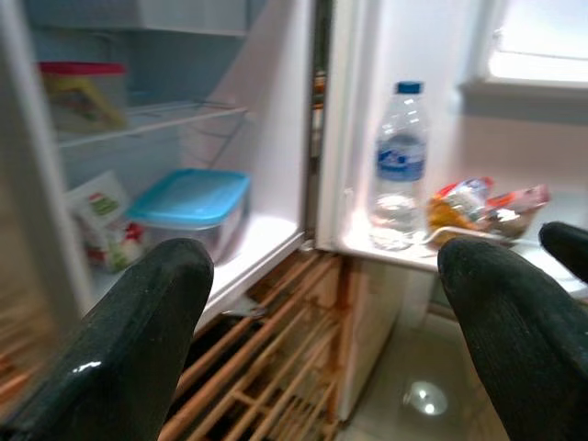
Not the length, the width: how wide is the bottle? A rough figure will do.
59 millimeters.
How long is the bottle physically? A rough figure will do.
220 millimeters.
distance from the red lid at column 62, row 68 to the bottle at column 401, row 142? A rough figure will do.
370 millimeters.
